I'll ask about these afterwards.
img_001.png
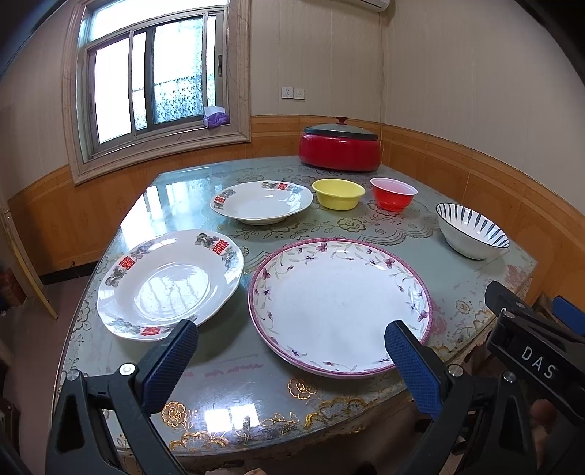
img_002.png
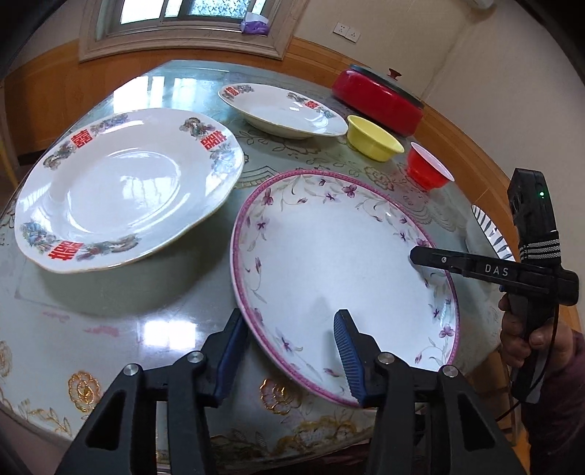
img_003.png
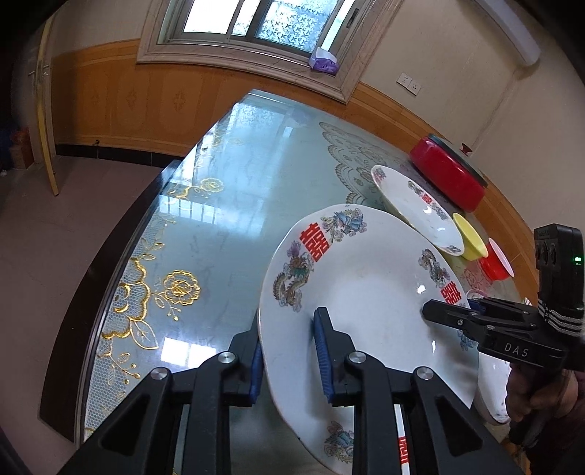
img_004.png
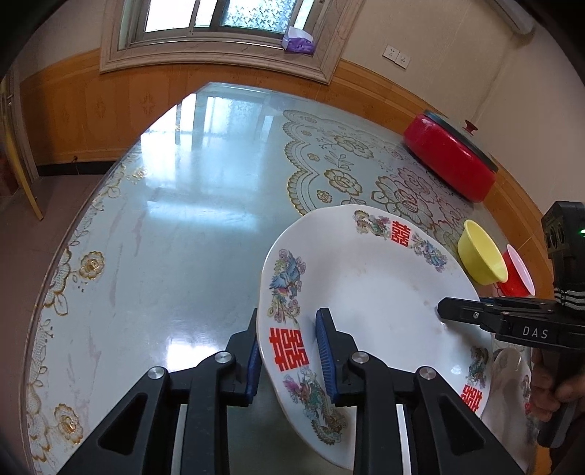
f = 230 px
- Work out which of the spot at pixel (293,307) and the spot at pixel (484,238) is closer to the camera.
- The spot at pixel (293,307).
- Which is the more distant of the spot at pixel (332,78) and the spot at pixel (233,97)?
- The spot at pixel (332,78).
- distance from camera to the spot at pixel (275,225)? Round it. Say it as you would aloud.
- Eight inches.
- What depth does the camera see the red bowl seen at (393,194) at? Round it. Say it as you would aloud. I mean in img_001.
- Seventeen inches.
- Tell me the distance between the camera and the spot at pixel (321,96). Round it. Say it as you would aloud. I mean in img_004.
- Forty inches.
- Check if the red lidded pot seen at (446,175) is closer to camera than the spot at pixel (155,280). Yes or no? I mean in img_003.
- No.
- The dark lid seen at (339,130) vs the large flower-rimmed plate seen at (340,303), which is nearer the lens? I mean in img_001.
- The large flower-rimmed plate.
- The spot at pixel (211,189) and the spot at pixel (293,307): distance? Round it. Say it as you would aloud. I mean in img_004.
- Six inches.
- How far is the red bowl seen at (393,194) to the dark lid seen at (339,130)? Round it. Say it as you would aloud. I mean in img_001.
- Fifteen inches.
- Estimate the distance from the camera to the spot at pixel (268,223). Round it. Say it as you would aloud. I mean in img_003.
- Eight inches.
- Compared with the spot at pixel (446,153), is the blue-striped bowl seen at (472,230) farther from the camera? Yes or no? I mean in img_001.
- No.
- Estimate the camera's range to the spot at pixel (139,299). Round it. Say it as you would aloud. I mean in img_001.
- Nine inches.
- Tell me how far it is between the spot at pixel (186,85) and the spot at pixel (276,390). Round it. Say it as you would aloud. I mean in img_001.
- Sixty-eight inches.
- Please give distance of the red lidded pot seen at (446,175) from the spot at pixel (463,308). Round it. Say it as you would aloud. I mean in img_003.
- Twenty-four inches.
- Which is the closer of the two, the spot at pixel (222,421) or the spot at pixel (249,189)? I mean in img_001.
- The spot at pixel (222,421).
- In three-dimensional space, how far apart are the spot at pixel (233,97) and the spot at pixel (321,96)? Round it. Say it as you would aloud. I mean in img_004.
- Thirty-three inches.
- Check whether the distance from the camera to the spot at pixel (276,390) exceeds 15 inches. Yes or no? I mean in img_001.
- No.
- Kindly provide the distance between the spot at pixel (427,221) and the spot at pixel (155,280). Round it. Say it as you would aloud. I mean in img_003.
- Sixteen inches.
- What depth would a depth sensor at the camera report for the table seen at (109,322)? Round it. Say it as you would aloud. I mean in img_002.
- Four inches.
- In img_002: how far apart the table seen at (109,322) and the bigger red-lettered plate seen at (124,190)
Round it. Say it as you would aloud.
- Four inches.
